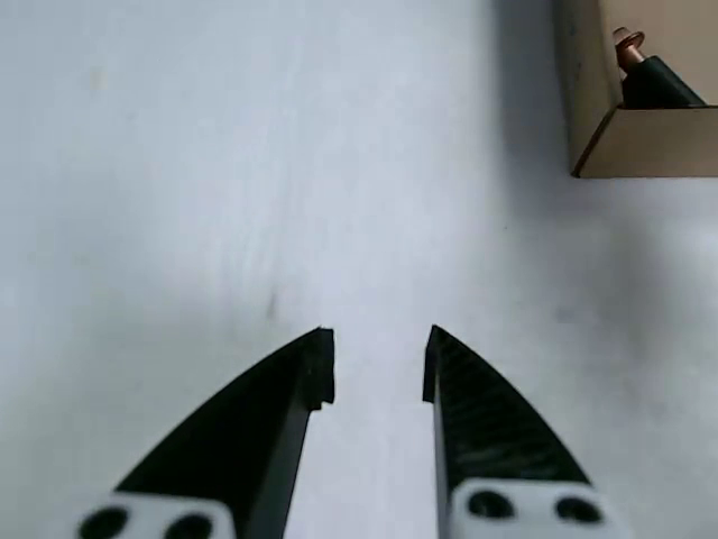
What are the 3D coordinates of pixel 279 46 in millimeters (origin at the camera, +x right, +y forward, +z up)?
(-43, 276, 121)

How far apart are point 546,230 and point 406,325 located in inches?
2.95

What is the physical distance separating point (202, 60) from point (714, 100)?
25.7 cm

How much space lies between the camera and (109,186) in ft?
0.83

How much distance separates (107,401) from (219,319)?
5.7cm

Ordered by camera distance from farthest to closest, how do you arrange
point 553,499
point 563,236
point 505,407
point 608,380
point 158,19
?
point 158,19
point 563,236
point 608,380
point 505,407
point 553,499

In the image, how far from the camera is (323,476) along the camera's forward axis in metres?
0.20

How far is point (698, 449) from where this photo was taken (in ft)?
0.61

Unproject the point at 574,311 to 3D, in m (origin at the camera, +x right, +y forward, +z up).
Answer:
(0.089, 0.209, -0.017)

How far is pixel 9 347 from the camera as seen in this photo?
22.9 centimetres

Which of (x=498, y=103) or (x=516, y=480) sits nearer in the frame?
(x=516, y=480)

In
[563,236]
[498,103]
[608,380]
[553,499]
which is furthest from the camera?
[498,103]

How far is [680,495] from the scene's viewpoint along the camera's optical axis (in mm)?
183

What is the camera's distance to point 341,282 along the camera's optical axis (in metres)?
0.22

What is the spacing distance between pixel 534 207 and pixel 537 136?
0.04 m

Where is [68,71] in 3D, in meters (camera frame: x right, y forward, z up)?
(-0.162, 0.284, 0.111)

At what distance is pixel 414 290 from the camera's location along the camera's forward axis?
0.22 m

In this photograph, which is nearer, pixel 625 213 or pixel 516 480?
pixel 516 480

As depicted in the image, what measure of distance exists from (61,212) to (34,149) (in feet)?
0.15

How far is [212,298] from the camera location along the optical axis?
0.745 ft

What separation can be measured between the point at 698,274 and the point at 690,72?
0.10 m

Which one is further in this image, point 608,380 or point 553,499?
point 608,380

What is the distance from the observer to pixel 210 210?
0.798 ft
